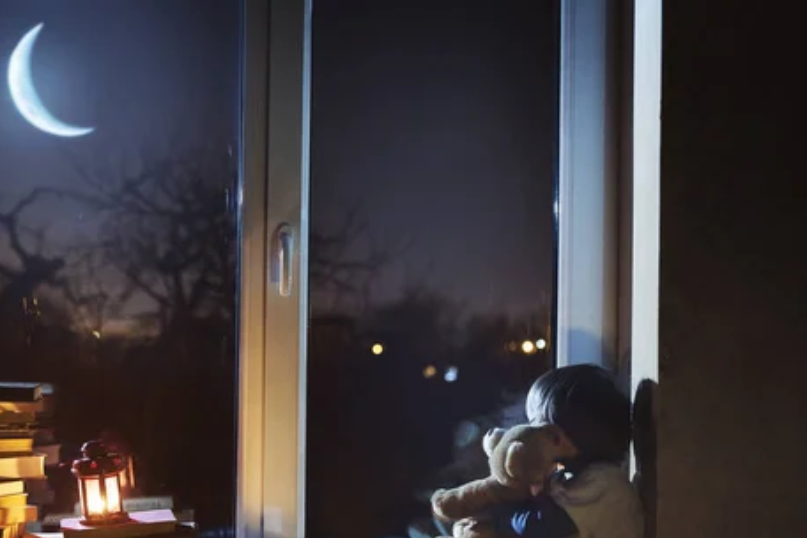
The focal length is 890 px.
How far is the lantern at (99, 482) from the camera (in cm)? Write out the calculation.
Opposite edges: (96, 439), (98, 524)
Actual size: about 18.1 cm
Size in pixels = sqrt((98 - 96)^2 + (524 - 439)^2) = 85 px
Distance from the camera = focal length * actual size / size in pixels = 890 * 18.1 / 85 = 189.5 cm
